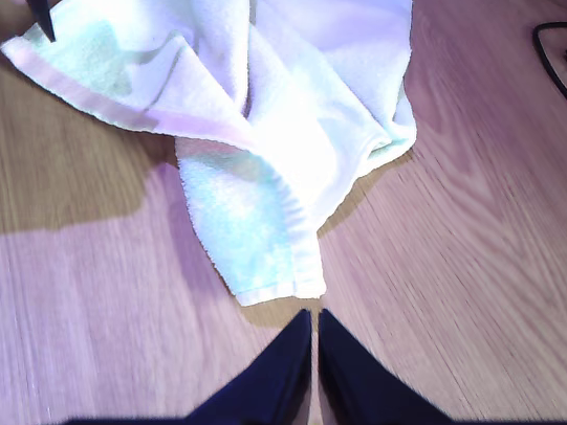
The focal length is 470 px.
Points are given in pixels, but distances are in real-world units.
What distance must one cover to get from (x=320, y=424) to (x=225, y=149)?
13.7 centimetres

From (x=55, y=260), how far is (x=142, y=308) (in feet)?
0.143

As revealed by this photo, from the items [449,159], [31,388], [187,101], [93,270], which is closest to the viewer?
[31,388]

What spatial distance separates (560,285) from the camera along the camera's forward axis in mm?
272

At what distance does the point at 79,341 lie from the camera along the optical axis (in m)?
0.199

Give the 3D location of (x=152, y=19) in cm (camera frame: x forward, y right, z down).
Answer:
(29.1, -7.8, -11.5)

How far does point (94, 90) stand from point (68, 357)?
0.143 metres

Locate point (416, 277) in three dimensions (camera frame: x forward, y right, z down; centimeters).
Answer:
(25.2, 7.2, 3.5)

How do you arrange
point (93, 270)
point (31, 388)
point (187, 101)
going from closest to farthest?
point (31, 388), point (93, 270), point (187, 101)

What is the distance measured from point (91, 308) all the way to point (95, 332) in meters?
0.011

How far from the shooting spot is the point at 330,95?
0.278 m

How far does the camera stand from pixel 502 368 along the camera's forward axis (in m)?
0.235

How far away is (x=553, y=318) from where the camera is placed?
25.8cm

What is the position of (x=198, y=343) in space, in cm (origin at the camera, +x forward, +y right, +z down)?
(20.8, -3.7, 5.7)

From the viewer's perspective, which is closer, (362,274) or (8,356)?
(8,356)

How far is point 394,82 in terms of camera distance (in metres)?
0.273

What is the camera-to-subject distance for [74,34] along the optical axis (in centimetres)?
27.6

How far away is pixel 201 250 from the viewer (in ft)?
0.759

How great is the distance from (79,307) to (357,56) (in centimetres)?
20.1

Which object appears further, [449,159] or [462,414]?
[449,159]

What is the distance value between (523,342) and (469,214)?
0.261 ft

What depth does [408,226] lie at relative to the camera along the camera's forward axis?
0.268 metres
